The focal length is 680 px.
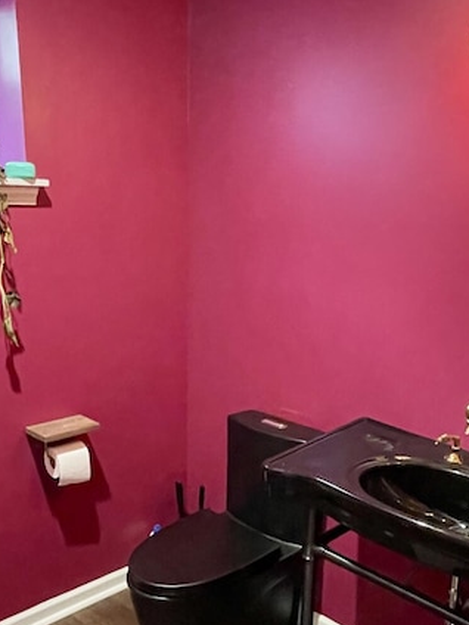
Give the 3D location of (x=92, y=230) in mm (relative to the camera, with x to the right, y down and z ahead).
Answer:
(-463, -252, 2312)

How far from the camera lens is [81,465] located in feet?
7.22

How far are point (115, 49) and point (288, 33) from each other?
0.54 meters

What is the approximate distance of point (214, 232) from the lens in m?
2.49

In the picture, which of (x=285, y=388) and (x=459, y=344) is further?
(x=285, y=388)

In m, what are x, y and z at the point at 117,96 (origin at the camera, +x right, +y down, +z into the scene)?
(-0.37, -0.66, 2.33)

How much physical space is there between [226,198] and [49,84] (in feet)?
2.11

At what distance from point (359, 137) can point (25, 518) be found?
159 cm

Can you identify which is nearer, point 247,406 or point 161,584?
point 161,584

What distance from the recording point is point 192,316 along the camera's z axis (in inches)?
103

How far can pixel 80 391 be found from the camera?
2345mm

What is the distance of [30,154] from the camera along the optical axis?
2.14 metres

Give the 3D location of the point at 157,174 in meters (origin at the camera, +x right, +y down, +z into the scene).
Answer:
(-0.26, -0.45, 2.47)

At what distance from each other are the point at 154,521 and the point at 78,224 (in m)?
1.17

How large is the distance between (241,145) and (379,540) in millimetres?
1367

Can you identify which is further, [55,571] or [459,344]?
[55,571]

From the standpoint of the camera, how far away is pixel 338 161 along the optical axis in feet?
6.85

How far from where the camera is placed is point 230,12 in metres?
2.32

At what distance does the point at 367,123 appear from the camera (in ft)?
6.60

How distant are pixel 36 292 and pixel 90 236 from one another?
0.27 metres

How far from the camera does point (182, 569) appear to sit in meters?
1.96
